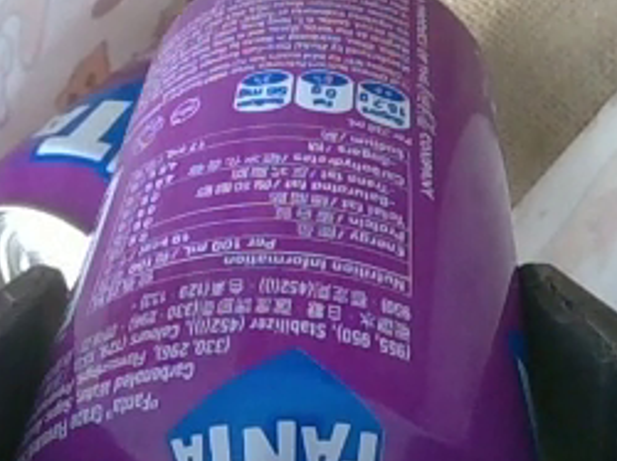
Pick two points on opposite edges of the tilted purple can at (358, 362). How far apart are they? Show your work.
True size ≈ 5.8 cm
Opposite edges: (53, 362), (524, 362)
Size in pixels = 524 − 53 = 471 px
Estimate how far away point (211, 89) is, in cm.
14.3
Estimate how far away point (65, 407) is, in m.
0.11
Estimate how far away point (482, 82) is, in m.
0.17
